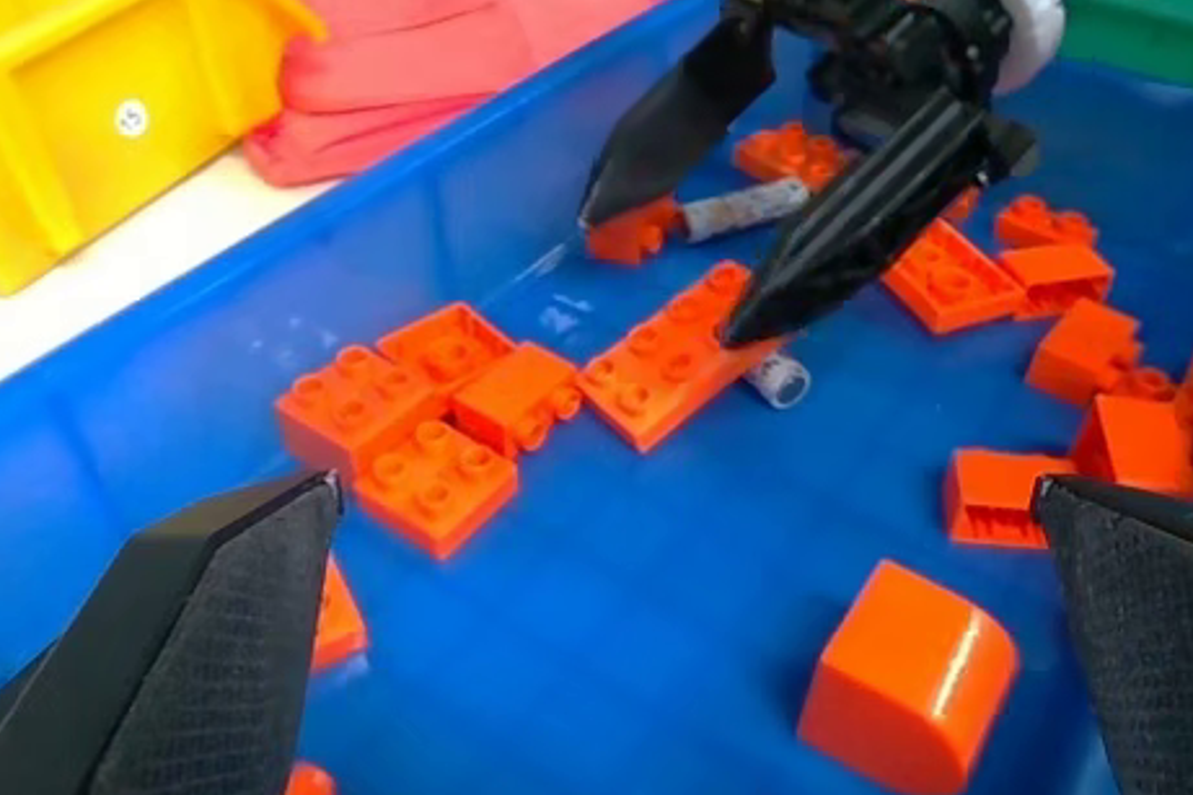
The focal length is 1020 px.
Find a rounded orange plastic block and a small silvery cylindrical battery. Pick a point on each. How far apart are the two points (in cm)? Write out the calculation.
Rounded orange plastic block: pixel (914, 677), depth ≈ 19.3 cm
Small silvery cylindrical battery: pixel (725, 205), depth ≈ 34.1 cm
Difference in the image plane ≈ 12.3 cm
Depth difference = 34.1 - 19.3 = 14.8 cm
Straight-line distance = √(difference in the image plane² + depth difference²) = √(12.3² + 14.8²) = 19.2 cm
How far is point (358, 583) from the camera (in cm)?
24.8
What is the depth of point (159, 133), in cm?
37.3
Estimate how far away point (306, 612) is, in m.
0.091
